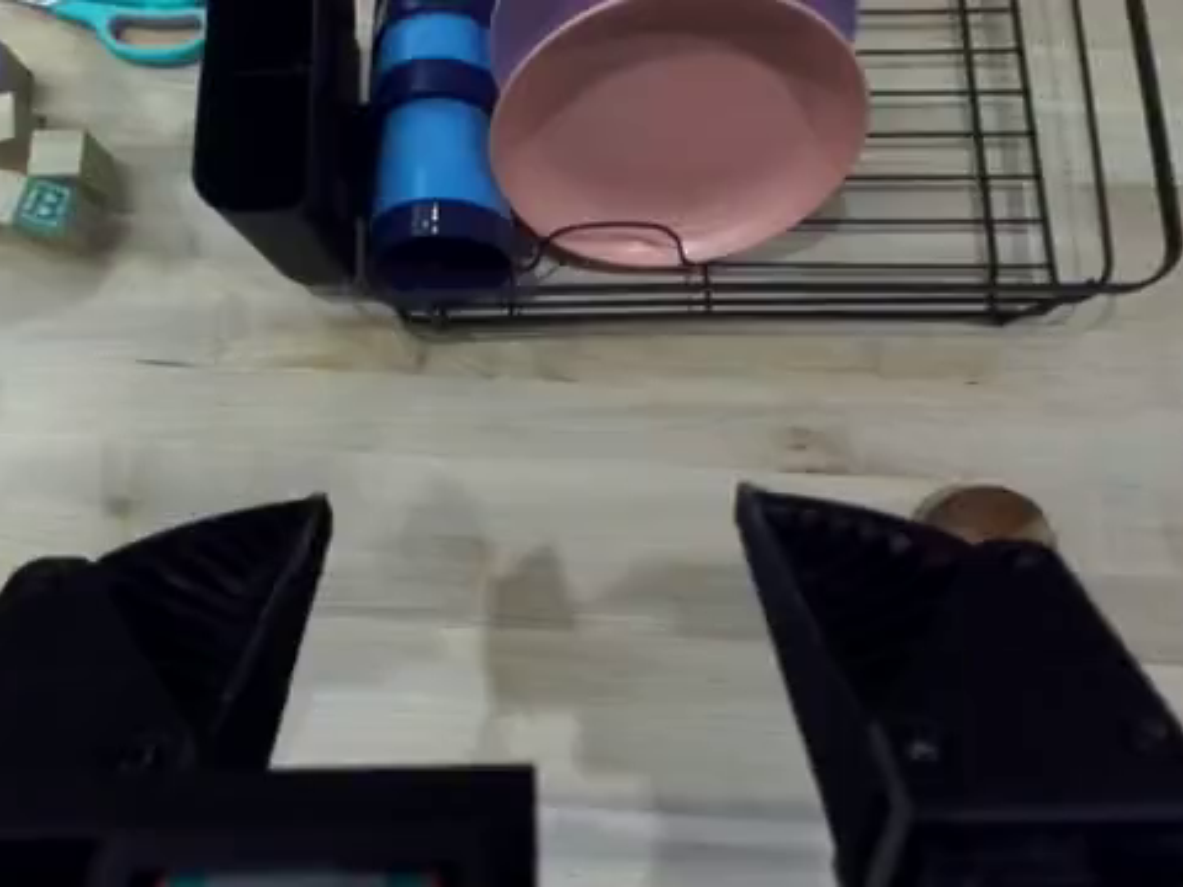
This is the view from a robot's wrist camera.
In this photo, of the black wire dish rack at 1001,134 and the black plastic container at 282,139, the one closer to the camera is the black plastic container.
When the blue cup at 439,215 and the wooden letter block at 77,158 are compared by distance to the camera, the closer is the blue cup.
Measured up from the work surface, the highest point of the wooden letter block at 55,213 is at 3.2cm.
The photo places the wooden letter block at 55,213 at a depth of 50.8cm.
